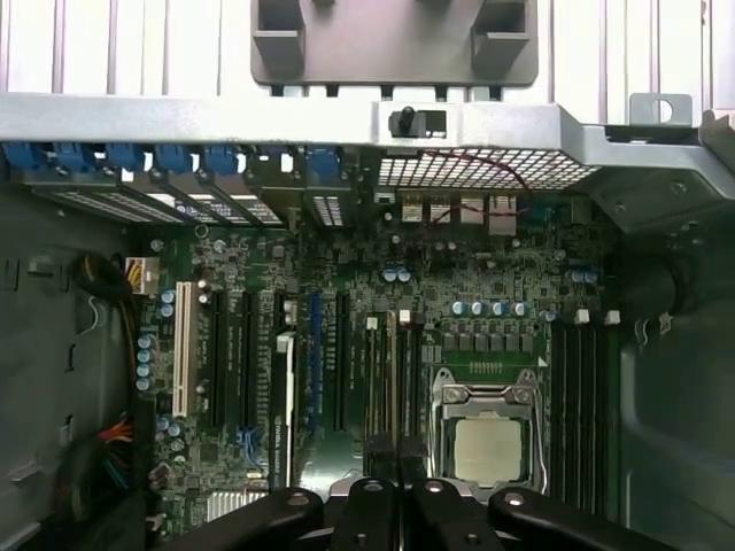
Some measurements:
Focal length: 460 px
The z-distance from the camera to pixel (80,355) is 251 mm.
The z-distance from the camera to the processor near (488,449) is 294 mm.
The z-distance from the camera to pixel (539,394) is 301 mm.
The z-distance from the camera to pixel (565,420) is 301 mm.
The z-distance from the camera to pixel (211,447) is 298 mm.
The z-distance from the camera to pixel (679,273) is 250 mm.
